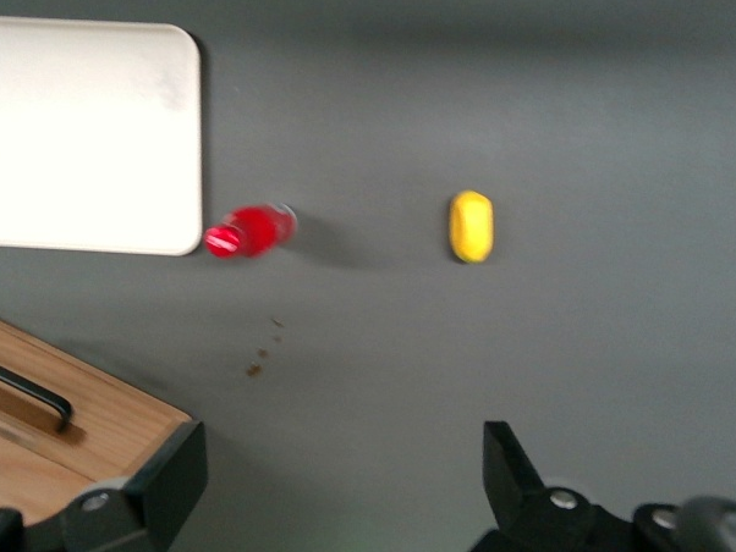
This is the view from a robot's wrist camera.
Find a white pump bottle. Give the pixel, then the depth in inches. not in frame
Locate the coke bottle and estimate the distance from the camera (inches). (x=250, y=231), 17.0 inches
